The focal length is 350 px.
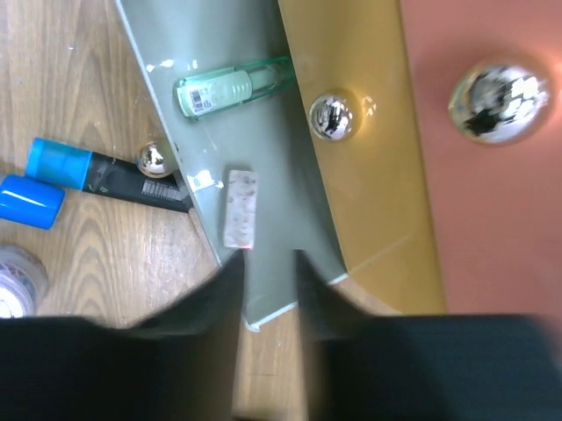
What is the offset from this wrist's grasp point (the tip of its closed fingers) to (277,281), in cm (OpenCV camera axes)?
(0.3, 2.5, 7.1)

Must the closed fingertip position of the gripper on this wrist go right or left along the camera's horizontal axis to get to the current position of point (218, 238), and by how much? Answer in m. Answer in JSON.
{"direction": "left", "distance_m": 0.039}

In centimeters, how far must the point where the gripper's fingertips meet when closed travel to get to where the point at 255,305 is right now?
7.0

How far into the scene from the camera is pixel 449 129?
0.103 metres

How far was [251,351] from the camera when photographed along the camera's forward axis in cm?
31.7

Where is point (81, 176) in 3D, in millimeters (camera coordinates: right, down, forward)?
(-129, -23, 218)

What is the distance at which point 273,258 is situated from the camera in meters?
0.233

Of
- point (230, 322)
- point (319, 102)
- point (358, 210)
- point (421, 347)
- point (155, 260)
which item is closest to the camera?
point (421, 347)

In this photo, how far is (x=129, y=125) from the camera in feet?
0.782

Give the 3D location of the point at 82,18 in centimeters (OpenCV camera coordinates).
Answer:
(-12.7, -12.2, 21.5)

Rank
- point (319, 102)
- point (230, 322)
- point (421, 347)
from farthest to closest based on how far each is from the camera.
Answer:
point (319, 102) → point (230, 322) → point (421, 347)

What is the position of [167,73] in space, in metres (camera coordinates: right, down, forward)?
(-0.076, -0.091, 0.224)

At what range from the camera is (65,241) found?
237 millimetres

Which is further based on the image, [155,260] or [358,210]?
[155,260]

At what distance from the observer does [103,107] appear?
0.753 ft

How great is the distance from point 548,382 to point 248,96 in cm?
23.0

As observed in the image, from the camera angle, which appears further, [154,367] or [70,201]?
[70,201]

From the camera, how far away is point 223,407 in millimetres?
91

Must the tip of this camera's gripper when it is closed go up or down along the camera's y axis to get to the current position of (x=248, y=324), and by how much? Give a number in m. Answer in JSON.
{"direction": "down", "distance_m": 0.046}

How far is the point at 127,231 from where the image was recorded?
0.252 meters

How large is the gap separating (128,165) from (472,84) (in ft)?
0.697

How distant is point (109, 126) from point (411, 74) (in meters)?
0.203

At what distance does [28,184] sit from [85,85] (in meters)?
0.073

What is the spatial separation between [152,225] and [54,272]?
72mm

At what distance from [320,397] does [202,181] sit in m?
0.203

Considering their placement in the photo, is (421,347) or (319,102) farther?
(319,102)

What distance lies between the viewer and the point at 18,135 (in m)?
0.214
